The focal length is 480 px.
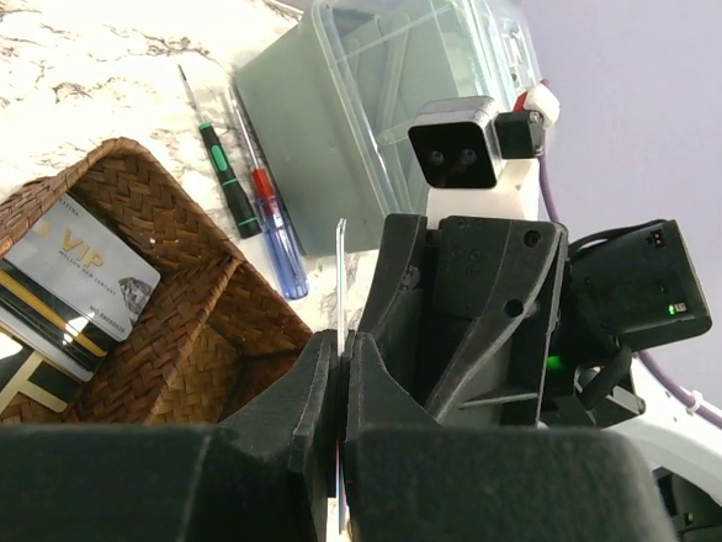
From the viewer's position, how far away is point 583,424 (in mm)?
313

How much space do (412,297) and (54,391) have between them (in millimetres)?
199

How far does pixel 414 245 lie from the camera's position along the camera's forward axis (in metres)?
0.235

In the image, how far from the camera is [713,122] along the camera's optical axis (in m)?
0.723

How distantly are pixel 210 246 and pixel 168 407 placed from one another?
0.111 m

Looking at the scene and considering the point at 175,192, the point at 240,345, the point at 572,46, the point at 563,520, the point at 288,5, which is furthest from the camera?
the point at 572,46

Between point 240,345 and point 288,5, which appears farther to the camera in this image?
point 288,5

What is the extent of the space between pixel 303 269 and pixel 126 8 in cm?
24.4

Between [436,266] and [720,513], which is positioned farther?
[720,513]

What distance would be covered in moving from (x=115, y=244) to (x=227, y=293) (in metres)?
0.074

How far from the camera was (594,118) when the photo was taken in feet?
2.602

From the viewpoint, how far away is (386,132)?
1.279 feet

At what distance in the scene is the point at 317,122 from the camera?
0.408 meters

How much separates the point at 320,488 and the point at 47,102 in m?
0.309

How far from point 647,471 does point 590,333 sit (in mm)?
279

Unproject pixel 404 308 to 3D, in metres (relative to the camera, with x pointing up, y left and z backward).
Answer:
(-0.018, -0.021, -0.228)

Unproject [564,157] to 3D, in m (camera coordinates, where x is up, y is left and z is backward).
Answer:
(0.195, -0.350, -0.826)

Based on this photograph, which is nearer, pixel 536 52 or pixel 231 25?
pixel 231 25

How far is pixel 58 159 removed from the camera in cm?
29.2

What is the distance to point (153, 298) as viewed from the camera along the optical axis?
0.314m

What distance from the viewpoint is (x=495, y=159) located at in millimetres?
234

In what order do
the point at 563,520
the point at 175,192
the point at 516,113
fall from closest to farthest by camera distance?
the point at 563,520 → the point at 516,113 → the point at 175,192

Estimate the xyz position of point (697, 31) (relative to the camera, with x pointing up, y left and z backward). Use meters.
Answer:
(0.353, -0.496, -0.706)
